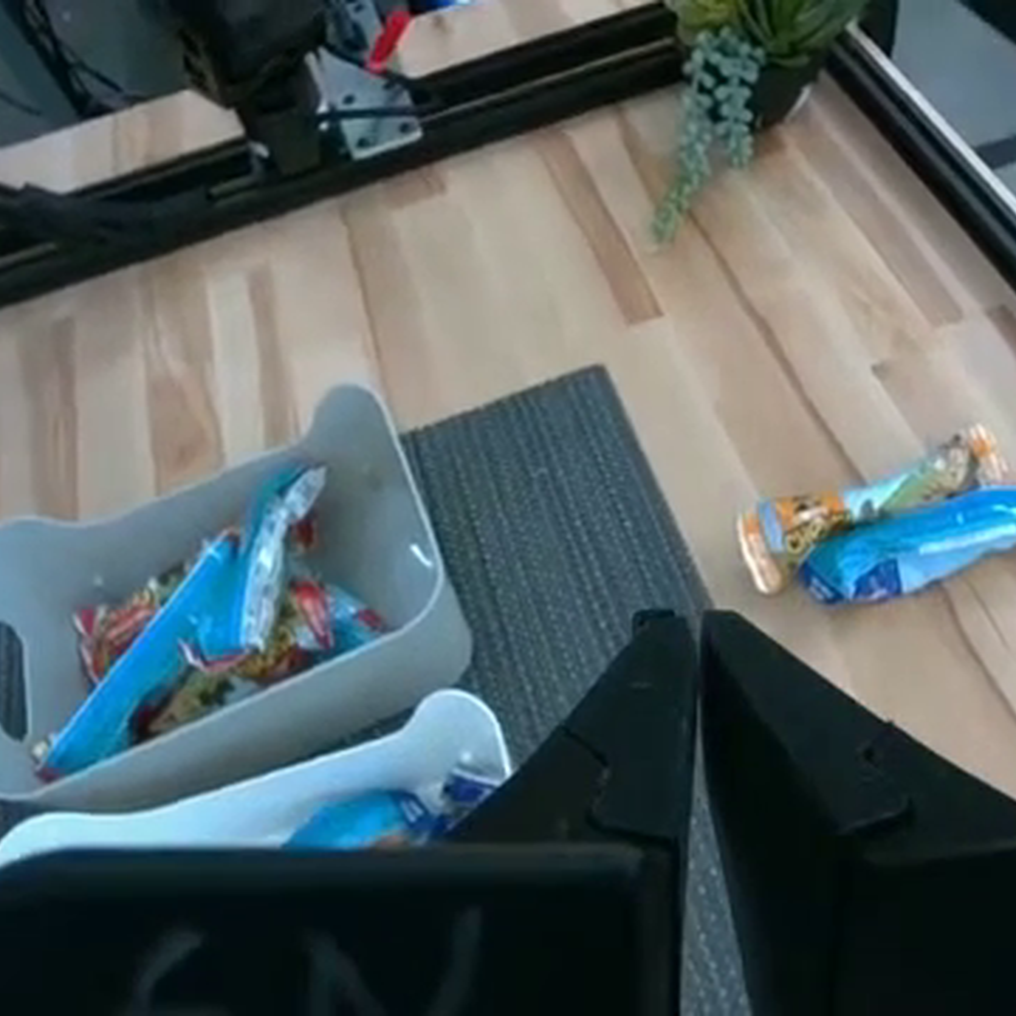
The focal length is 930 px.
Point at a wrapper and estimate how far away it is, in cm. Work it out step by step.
Pixel: (788, 523)
Opposite edges: (746, 558), (992, 438)
Span in the image = √((992 - 746)² + (558 - 438)²) = 274 px
True span ≈ 13.5 cm
Depth = focal length · true span / span in the image = 930 · 13.5 / 274 = 45.8 cm
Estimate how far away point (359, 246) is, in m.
0.601
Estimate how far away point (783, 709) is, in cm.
7.9
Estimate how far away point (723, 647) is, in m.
0.094
